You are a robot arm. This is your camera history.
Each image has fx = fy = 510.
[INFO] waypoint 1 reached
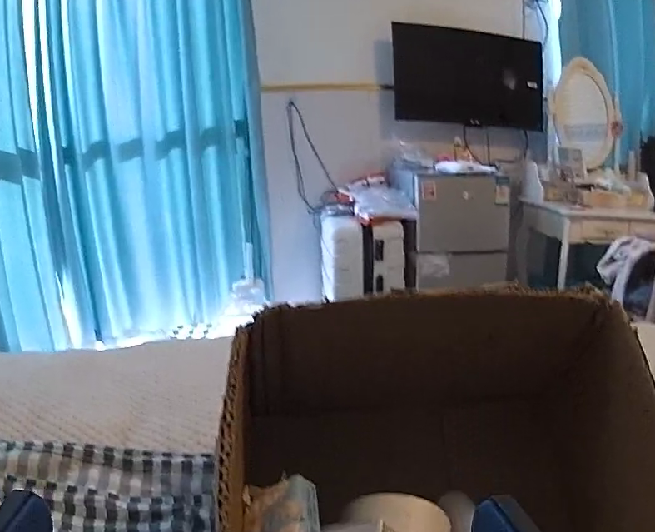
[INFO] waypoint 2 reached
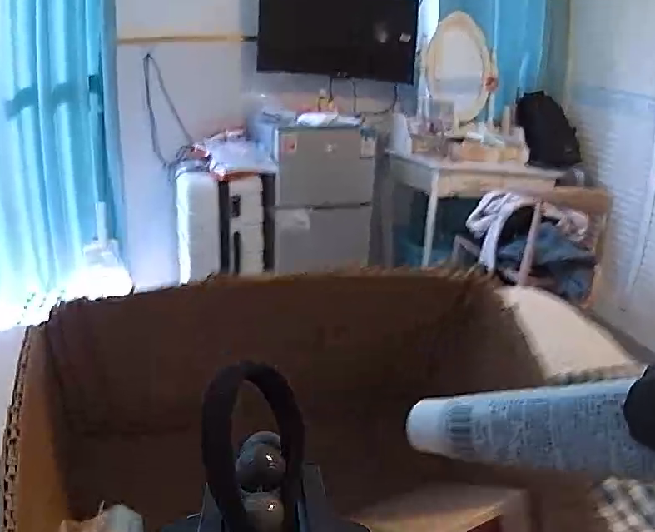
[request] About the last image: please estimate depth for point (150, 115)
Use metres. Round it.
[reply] 1.9 m
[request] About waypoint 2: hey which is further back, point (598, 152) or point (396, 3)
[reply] point (598, 152)
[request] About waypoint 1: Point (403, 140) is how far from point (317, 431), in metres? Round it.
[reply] 1.9 m
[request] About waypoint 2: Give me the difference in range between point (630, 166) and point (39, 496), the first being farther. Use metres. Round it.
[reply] 2.0 m
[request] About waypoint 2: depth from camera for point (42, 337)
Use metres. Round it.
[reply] 0.2 m
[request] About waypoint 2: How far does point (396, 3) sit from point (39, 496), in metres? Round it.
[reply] 2.3 m
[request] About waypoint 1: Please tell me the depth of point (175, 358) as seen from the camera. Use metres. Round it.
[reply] 0.6 m
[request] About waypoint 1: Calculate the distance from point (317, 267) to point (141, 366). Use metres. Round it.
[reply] 1.7 m
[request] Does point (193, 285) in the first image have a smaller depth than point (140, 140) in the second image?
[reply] no
